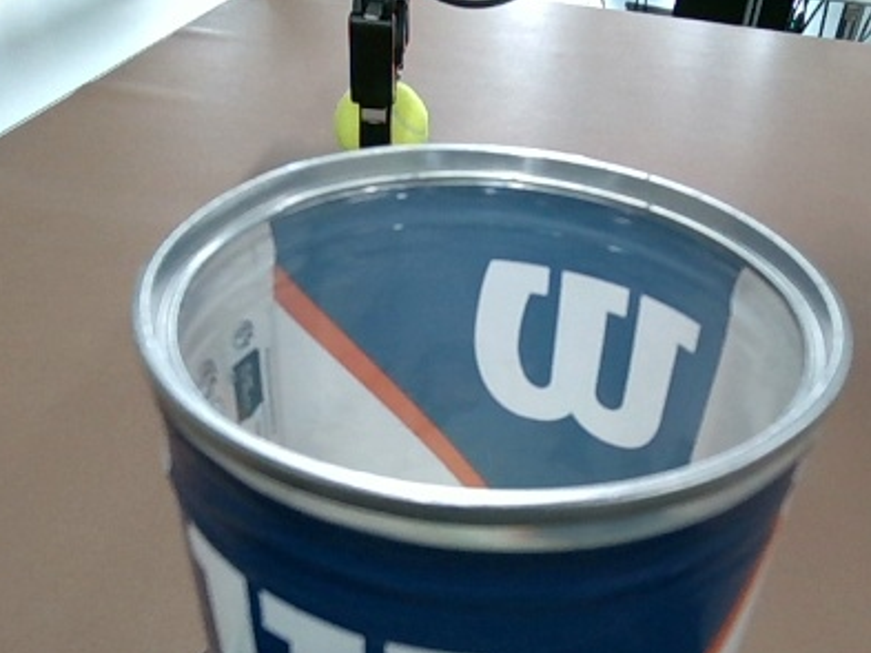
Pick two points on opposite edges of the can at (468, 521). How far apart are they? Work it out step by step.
Physical size ≈ 6.5 cm
Endpoints: (182, 521), (779, 521)
Size in the image = 779 − 182 = 597 px
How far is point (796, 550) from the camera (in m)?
0.350
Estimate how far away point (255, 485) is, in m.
0.081
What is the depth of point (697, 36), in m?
1.068
